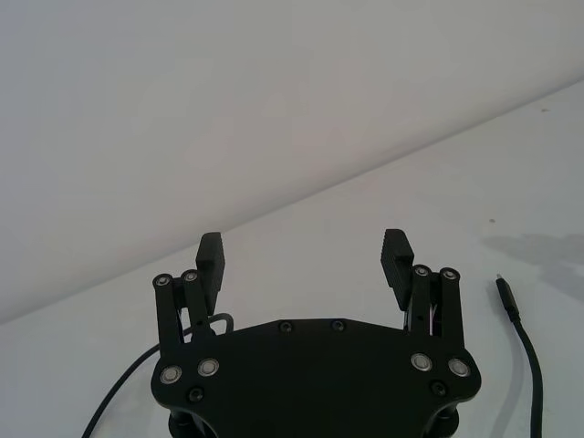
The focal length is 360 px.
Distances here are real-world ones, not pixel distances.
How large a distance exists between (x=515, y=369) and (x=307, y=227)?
0.865ft

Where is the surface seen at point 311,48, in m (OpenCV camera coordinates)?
(0.026, -0.215, 0.448)

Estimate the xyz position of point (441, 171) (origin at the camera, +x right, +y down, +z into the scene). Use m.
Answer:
(0.209, -0.069, 0.498)

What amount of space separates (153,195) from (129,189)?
28 mm

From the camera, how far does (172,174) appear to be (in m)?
0.420

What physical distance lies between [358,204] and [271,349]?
1.235ft

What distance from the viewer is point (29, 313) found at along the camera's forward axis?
42.8 centimetres

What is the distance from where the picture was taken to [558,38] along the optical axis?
23.59 inches

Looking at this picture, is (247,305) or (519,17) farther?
(519,17)

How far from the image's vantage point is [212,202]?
0.454m

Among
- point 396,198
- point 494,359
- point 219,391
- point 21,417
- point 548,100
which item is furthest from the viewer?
point 548,100

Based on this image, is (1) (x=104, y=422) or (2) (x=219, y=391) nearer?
(2) (x=219, y=391)

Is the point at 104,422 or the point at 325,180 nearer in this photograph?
the point at 104,422

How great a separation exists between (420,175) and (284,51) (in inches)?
9.62

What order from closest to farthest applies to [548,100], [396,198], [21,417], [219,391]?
[219,391]
[21,417]
[396,198]
[548,100]

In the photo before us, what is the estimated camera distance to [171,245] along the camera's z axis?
0.453 metres

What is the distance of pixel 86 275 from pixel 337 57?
0.414 metres

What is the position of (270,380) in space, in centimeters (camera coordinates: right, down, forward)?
(-0.6, 4.6, 10.3)

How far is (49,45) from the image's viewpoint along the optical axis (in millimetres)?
330

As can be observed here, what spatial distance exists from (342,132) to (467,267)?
10.06 inches

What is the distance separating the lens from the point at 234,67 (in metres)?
0.415

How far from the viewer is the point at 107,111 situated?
0.369 meters

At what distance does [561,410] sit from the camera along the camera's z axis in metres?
0.228
